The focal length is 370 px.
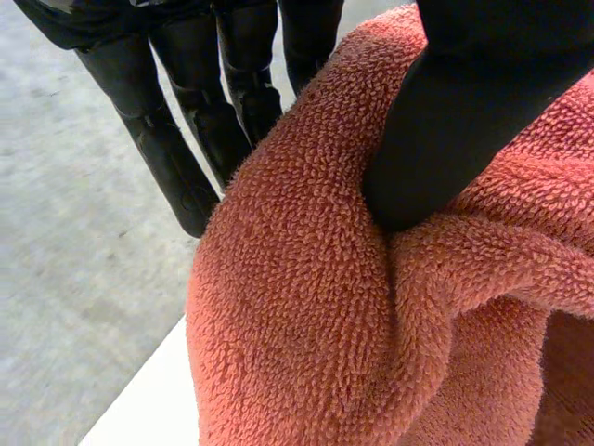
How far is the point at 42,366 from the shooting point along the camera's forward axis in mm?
487

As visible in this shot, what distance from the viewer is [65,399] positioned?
1.630ft

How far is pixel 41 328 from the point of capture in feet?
1.621

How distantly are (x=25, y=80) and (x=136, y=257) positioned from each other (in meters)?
0.309

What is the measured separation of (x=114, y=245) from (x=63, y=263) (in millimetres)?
74

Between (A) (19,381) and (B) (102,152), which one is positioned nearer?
(A) (19,381)

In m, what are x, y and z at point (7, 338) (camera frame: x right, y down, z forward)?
(-0.377, 0.146, 0.470)

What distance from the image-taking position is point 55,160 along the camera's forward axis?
54.2 cm

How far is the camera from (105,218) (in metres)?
0.573

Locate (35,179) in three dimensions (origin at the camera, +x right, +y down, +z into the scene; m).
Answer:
(-0.379, -0.067, 0.522)

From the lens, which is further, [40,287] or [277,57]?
[277,57]

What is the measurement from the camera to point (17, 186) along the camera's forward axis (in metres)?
0.506

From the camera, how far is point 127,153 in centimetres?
61.4

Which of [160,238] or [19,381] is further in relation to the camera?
[160,238]

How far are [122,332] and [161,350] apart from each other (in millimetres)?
66

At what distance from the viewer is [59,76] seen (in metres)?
0.568

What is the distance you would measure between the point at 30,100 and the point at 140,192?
0.201 meters
